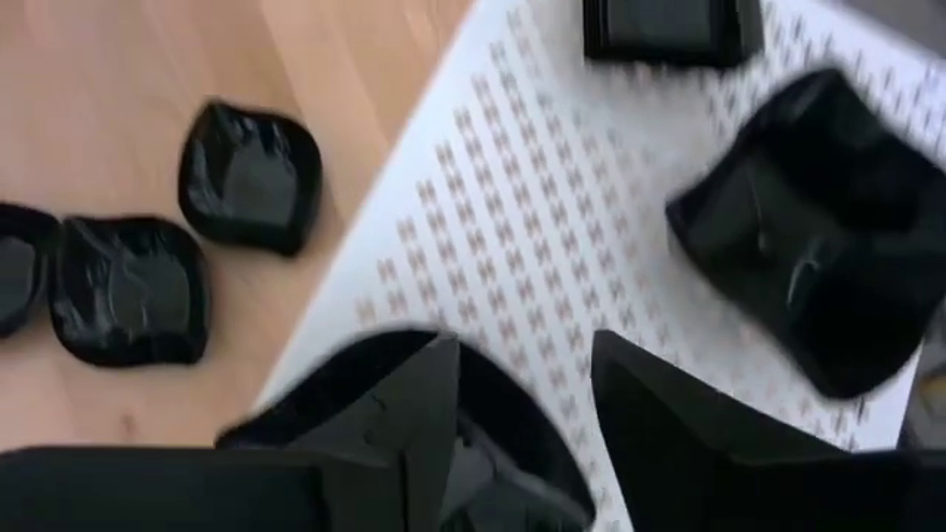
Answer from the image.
Which way is the glossy black mini plate at (27, 226) from the fingertips, left or right, and how far? (Unit: centimeters)
Answer: 26.7 left
Should you shift left or right to be lined up with the small glossy black leaf-shaped dish at (252, 160)?
Answer: left
would 34 cm of forward travel leave the gripper short of the glossy black mini plate at (27, 226)
Answer: No
To point directly at the small glossy black leaf-shaped dish at (252, 160), which way does the arm need to shift in the wrist camera view, upward or downward?
Answer: up
Guess how far the small glossy black leaf-shaped dish at (252, 160) is from the lens. (Unit: centimeters) Digits only.
Answer: 29.3
